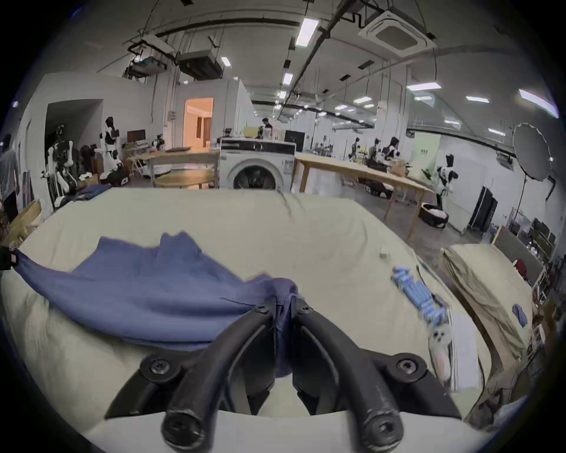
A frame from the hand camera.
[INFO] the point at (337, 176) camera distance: 5.06 m.
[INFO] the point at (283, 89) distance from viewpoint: 6.09 m.
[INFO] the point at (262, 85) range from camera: 6.01 m.
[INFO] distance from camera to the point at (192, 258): 0.35 m.
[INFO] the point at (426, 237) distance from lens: 2.01 m.
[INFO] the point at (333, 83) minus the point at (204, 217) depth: 5.46 m.
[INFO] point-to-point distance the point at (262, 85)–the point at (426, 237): 8.51 m.
